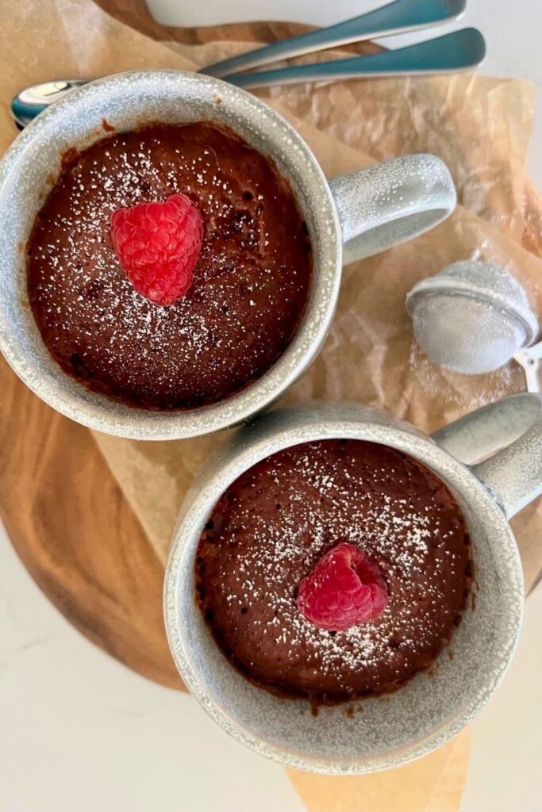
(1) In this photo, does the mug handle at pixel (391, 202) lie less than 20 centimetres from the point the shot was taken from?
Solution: No.
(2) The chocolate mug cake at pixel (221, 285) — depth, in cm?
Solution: 29.6
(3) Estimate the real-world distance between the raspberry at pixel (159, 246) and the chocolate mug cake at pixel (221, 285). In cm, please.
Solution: 3.1
